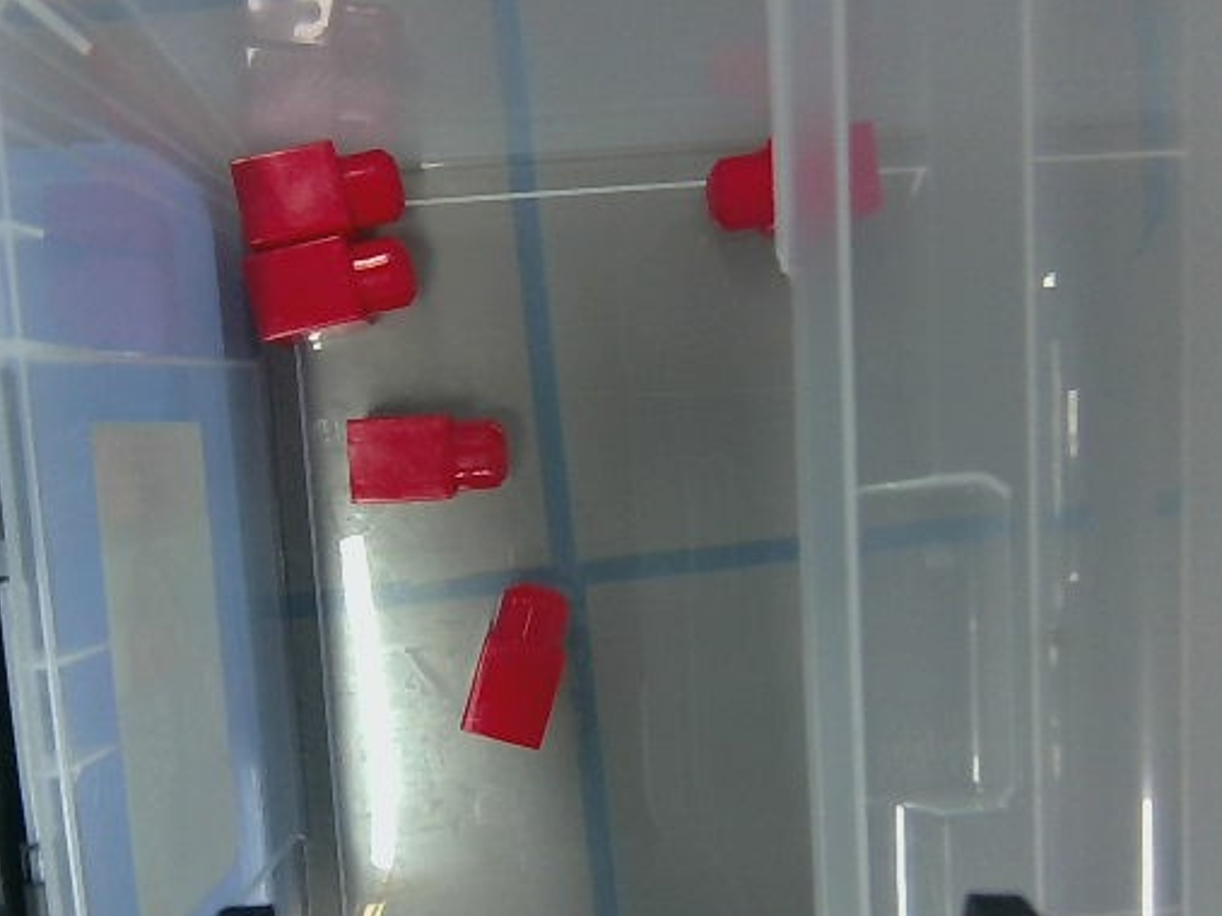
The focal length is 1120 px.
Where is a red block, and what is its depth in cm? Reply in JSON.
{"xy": [517, 676], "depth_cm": 40.8}
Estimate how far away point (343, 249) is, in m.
0.39
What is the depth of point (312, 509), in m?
0.43
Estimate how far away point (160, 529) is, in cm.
32.9
